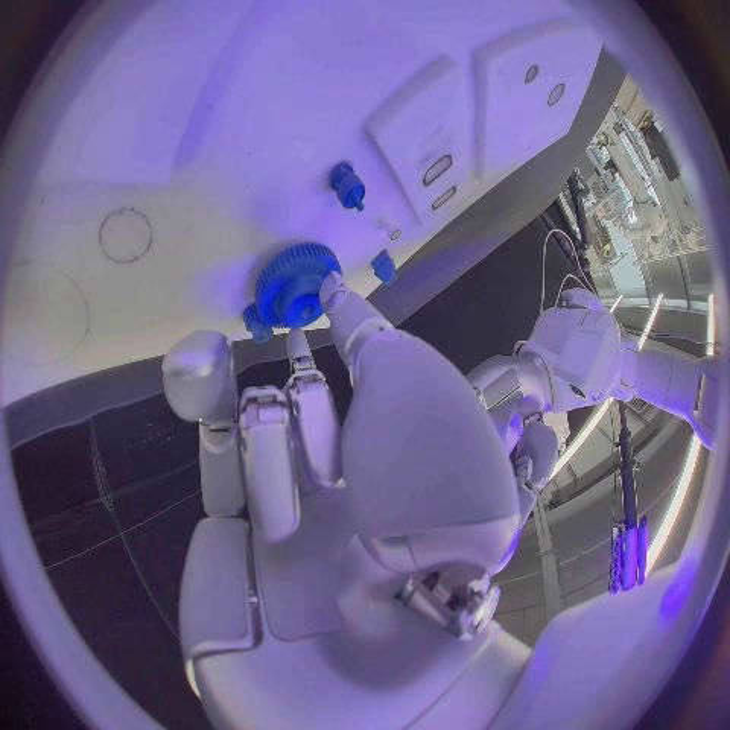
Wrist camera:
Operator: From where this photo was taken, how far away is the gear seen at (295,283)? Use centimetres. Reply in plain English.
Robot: The camera depth at the gear seen at (295,283) is 12 cm.
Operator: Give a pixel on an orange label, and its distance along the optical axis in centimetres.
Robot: This photo doesn't show any orange label.
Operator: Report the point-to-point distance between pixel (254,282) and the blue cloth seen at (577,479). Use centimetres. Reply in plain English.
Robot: I can't find the blue cloth in this picture.
